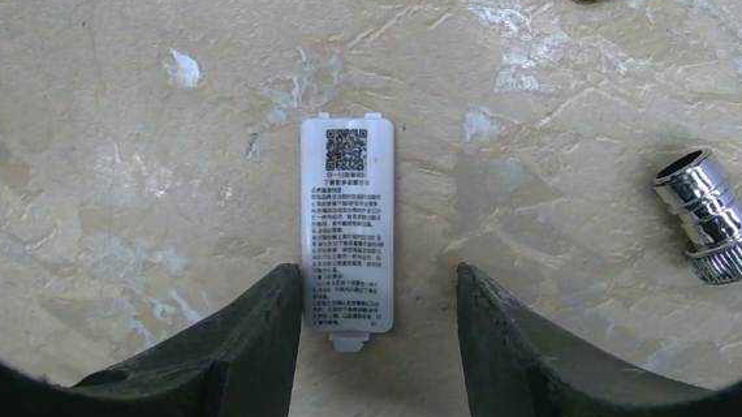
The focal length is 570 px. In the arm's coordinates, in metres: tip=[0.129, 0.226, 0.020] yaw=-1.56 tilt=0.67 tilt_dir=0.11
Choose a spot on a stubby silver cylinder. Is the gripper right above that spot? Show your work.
Stubby silver cylinder: at (741, 235)
Going straight down, the gripper lands at: (378, 278)
Error right in the image ≈ 0.084 m
Error up in the image ≈ 0.017 m
Image right, in the arm's axes = (cos(yaw), sin(yaw)) = (cos(-1.56), sin(-1.56)) = (0.011, -1.000)
Image up, in the arm's axes = (-sin(yaw), cos(yaw)) = (1.000, 0.011)
Move = error right × image right + error up × image up = 0.084 × (0.011, -1.000) + 0.017 × (1.000, 0.011) = (0.018, -0.084) m
Goal = tip + move = (0.129, 0.226) + (0.018, -0.084) = (0.147, 0.142) m
Length of the move = √(0.018² + (-0.084)²) = 0.086 m
Lined up (within 0.02 m)? 0.086 ≥ 0.02, so no
